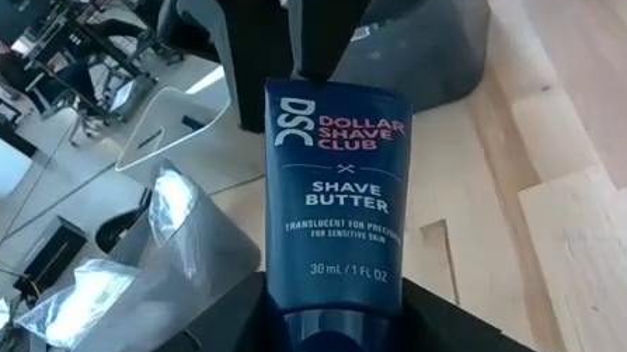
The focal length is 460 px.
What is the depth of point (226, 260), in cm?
36.1
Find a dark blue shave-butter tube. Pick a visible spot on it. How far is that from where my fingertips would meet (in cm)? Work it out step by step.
Where the fingertips would meet: pixel (327, 293), depth ≈ 11.0 cm
Dark blue shave-butter tube: pixel (335, 124), depth ≈ 9.9 cm
Forward = object depth - fingertip depth = 9.9 - 11.0 = -1.1 cm
Right of the fingertips ≈ 0.1 cm
Down from the fingertips ≈ -3.9 cm
Distance = √(forward² + right² + down²) = √((-1.1)² + 0.1² + (-3.9)²) = 4.1 cm
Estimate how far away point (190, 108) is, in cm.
57.9
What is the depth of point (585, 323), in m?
0.201
